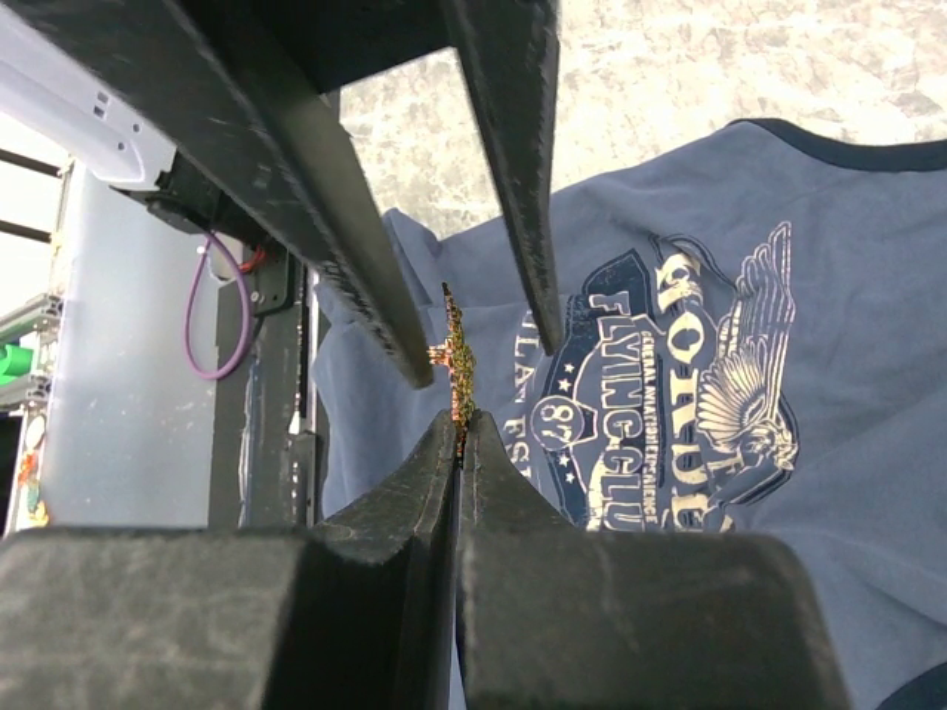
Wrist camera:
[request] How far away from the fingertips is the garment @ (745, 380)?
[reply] The Euclidean distance from the gripper fingertips to the garment @ (745, 380) is 0.227 meters.
